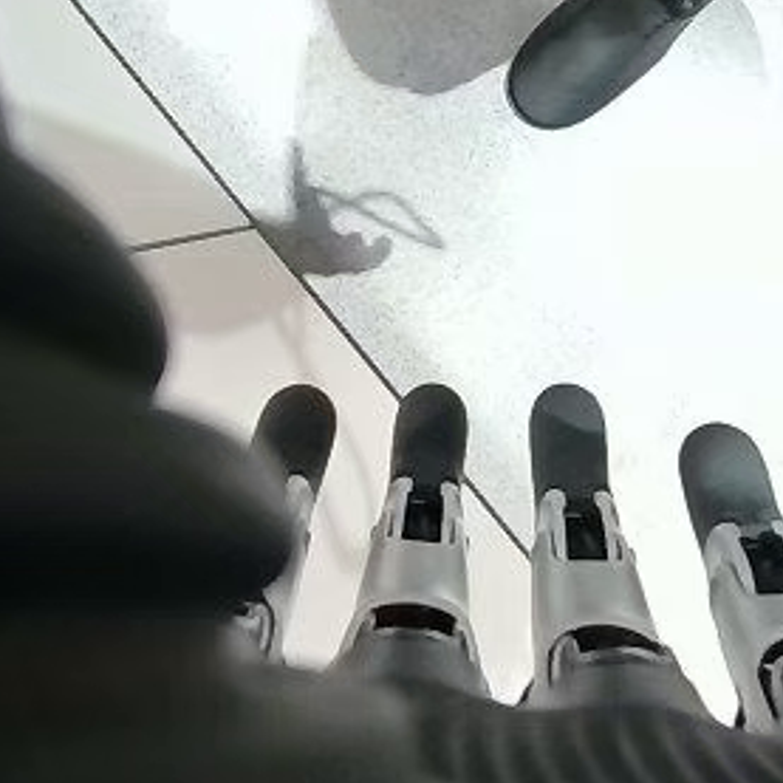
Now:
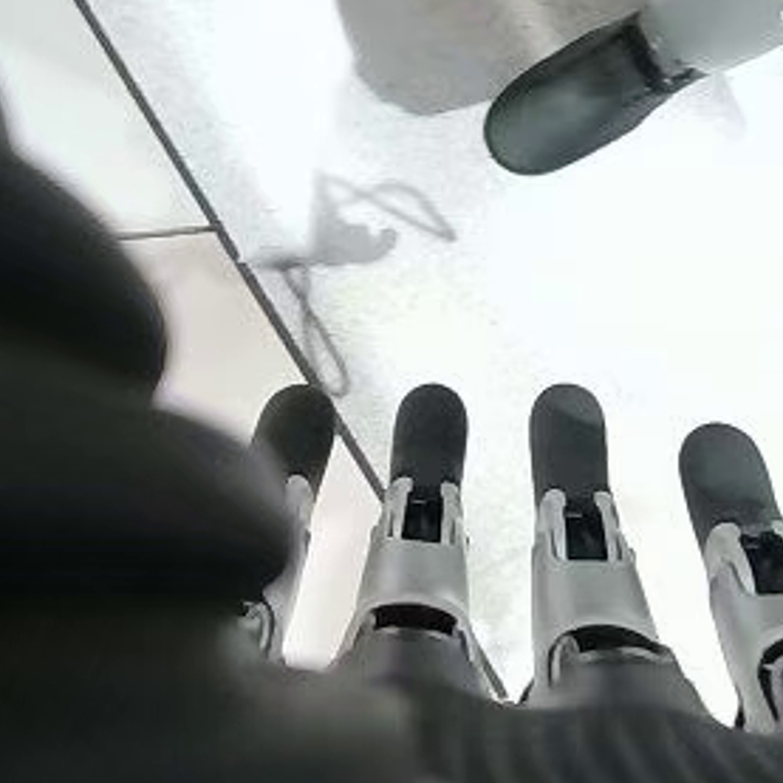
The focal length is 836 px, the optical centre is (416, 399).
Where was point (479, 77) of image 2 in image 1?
[495, 36]
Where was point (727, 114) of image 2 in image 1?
[747, 35]
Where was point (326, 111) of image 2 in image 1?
[345, 94]
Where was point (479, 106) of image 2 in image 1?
[498, 66]
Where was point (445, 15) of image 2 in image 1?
out of view
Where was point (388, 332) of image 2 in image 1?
[437, 304]
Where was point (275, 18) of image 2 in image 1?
[282, 8]
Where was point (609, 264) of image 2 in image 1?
[649, 203]
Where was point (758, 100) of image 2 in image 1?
[780, 13]
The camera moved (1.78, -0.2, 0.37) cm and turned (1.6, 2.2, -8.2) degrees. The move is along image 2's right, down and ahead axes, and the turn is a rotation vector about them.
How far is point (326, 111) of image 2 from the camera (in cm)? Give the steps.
In image 1: (345, 94)
Lens distortion: small
Without the rotation = (345, 94) rotated by (-1.6, -2.2, 8.2) degrees = (356, 110)
Disparity in x = 356 - 326 = 30 px
Pixels from centre = 356 - 416 = -60 px
Depth = (focal length × move right - pixels from centre × move ahead) / disparity = (836 × 1.78 - (-60) × 0.37) / 30 = (1488.08 - (-22.2)) / 30 = 1510.28 / 30 = 50.3 cm
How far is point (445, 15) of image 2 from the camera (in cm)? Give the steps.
In image 1: out of view, so can't triangulate
Depth by eye ≈ 50.1 cm
